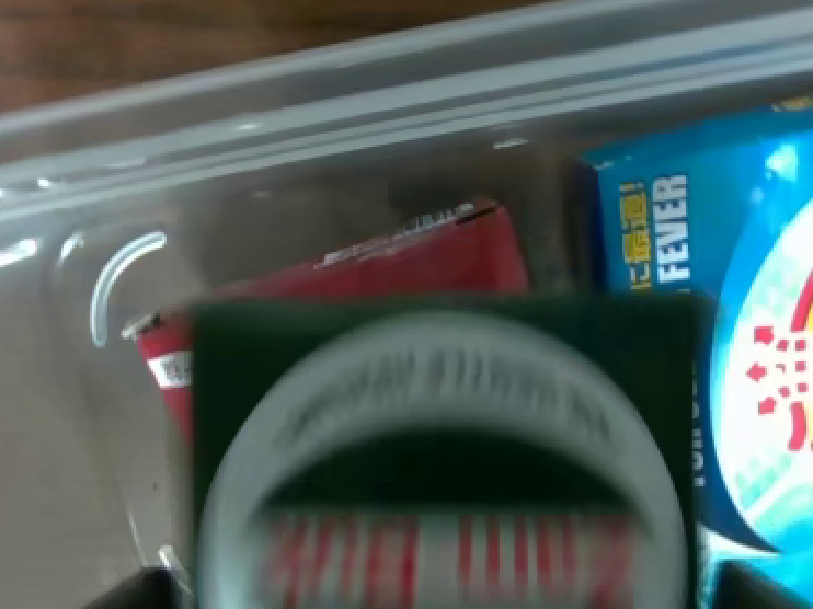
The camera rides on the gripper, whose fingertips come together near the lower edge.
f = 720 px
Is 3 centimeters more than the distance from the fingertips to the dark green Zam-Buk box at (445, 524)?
yes

